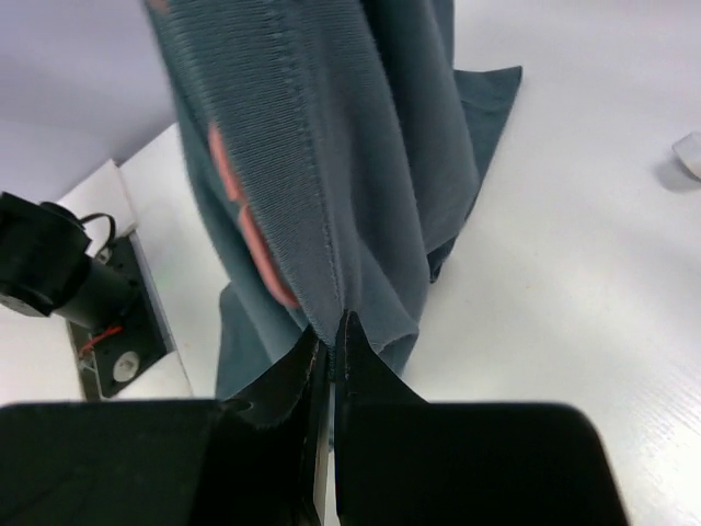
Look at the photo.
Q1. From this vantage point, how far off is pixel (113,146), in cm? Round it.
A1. about 63 cm

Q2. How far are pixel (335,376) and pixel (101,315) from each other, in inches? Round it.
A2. about 16 in

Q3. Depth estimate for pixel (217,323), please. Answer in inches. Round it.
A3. about 16 in

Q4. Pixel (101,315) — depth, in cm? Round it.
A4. about 42 cm

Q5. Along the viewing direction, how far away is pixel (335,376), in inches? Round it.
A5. about 4 in

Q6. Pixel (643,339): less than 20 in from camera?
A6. yes

